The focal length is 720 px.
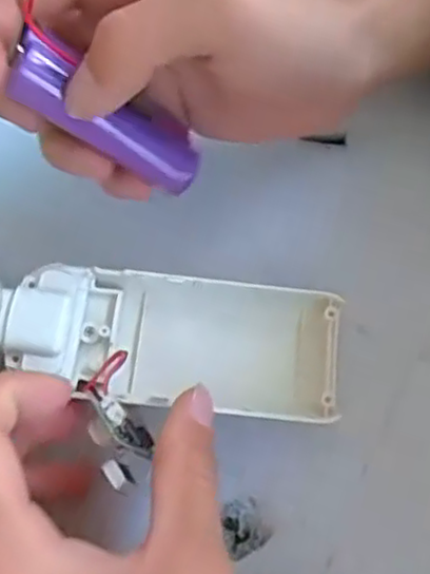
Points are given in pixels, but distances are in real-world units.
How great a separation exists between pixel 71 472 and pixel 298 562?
3.06 inches

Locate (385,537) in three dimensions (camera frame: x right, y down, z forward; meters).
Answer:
(0.055, 0.079, 0.239)

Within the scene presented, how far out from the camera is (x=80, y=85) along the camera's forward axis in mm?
199

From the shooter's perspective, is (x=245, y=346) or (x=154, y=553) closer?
(x=154, y=553)

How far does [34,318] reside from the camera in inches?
9.13

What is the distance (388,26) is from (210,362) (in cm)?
12.4

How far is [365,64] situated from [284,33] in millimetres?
35

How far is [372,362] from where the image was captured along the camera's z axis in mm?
254

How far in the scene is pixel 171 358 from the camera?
24.5 cm

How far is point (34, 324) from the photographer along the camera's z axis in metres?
0.231

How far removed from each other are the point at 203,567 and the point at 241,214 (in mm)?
130

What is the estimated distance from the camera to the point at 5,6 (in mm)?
208

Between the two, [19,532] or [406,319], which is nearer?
[19,532]

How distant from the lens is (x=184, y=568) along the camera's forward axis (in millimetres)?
184

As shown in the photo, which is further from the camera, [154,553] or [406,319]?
[406,319]

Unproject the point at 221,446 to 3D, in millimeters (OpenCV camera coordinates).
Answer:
(3, 53, 250)

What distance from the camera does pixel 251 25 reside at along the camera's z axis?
0.189 metres

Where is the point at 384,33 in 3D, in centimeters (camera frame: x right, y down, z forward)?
(5.4, -8.0, 21.8)

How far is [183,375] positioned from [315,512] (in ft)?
0.202

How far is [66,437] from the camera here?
0.235 metres

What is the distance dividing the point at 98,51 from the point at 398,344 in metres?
0.142
